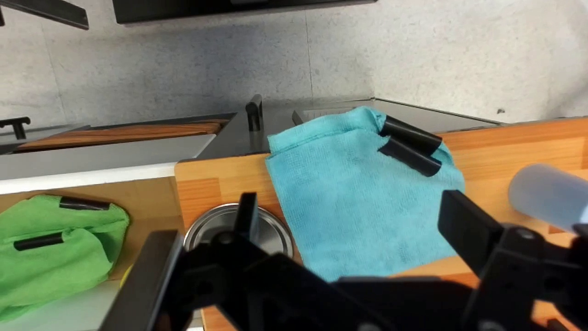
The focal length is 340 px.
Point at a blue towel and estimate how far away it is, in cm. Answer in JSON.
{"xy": [363, 202], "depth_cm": 31.8}
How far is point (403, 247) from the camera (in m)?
0.330
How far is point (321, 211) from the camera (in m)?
0.316
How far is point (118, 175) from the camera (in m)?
0.326
